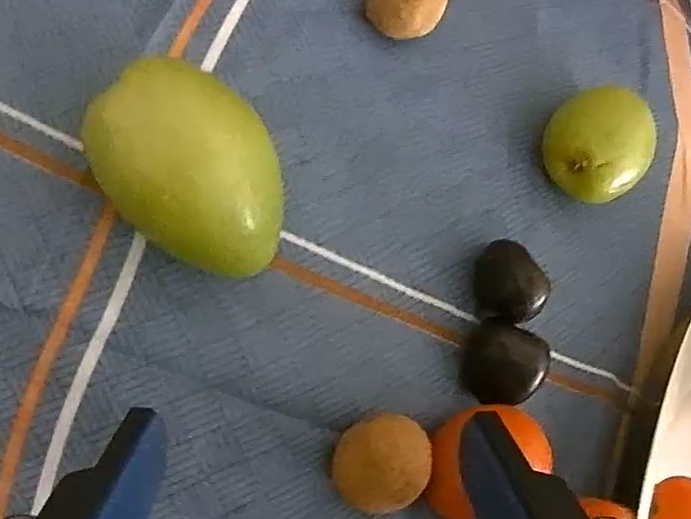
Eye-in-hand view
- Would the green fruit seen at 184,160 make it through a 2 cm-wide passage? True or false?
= False.
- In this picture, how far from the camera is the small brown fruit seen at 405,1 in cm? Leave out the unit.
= 15.3
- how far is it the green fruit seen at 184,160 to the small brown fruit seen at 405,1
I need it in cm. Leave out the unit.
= 8.9
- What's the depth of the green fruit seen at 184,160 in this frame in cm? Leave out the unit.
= 10.8
